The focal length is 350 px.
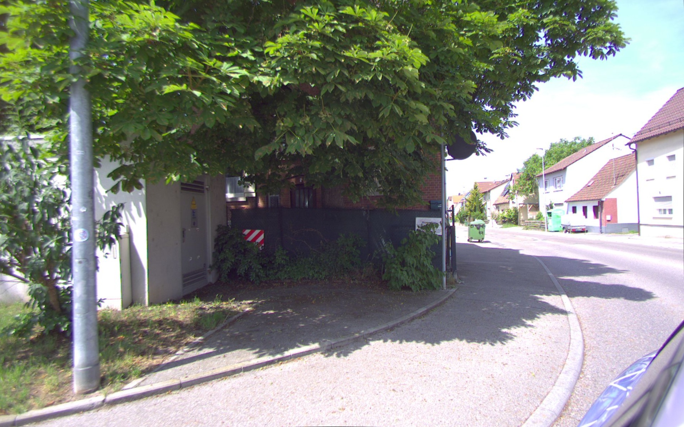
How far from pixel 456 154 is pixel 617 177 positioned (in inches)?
1244

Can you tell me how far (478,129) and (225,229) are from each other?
18.6 feet

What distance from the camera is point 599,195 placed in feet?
97.1

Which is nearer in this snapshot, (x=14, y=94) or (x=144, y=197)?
(x=14, y=94)

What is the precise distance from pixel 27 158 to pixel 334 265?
5.64 meters

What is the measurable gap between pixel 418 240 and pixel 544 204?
4245 centimetres

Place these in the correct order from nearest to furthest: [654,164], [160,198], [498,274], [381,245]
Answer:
[160,198] < [381,245] < [498,274] < [654,164]

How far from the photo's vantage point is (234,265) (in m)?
7.36

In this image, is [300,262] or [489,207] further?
[489,207]

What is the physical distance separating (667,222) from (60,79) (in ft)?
98.4

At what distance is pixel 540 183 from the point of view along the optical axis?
139ft

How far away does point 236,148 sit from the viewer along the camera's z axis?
4.71 m

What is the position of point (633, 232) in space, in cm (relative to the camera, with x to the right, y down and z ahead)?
(2265, 172, 2703)

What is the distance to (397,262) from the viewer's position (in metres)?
6.75

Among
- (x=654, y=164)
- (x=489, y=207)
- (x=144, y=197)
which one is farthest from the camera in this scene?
(x=489, y=207)

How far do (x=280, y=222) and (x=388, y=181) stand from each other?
8.94ft

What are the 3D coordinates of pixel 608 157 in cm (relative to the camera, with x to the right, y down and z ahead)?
(2633, -485, 3432)

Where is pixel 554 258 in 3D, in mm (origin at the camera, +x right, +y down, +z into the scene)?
(8370, 1838, 13651)

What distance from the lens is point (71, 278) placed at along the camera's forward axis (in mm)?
4896

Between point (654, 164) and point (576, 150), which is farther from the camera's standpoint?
point (576, 150)

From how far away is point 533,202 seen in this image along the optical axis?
46.5 m

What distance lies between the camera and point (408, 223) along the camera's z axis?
313 inches

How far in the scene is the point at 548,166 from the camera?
4378 centimetres
